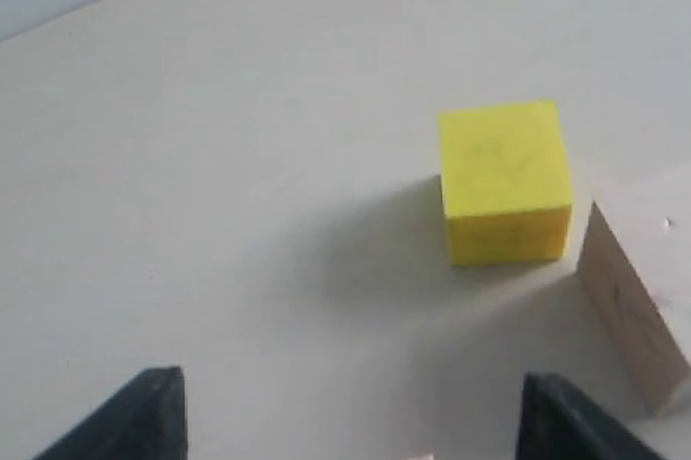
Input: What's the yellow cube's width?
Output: 0.059 m
